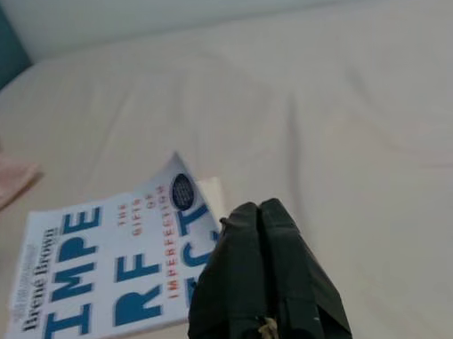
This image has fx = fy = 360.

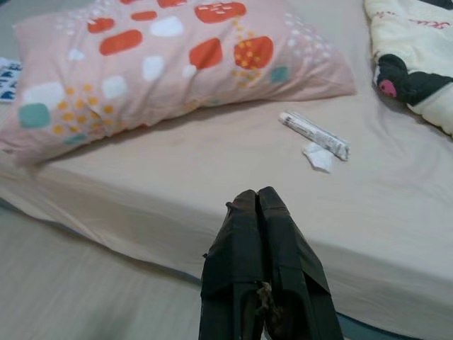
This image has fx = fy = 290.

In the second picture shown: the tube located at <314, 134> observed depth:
505 mm
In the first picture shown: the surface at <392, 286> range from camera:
265 mm
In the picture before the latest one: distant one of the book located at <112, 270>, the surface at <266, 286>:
the book located at <112, 270>
